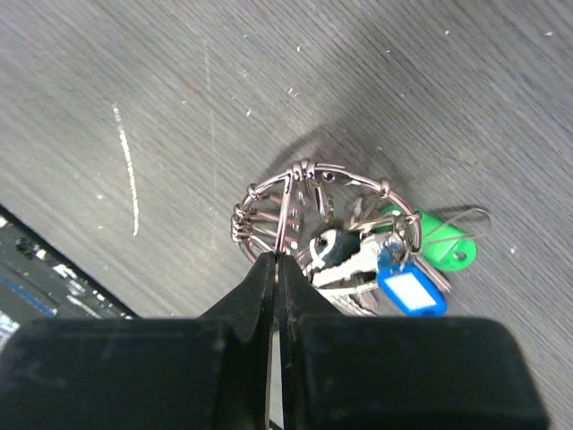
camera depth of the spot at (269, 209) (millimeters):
183
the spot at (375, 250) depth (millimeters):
170
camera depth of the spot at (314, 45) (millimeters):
142
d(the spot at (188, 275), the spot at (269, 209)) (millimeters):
78
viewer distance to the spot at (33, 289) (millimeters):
276
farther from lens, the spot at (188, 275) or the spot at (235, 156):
spot at (188, 275)
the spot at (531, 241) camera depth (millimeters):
155
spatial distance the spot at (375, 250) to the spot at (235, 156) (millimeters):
82
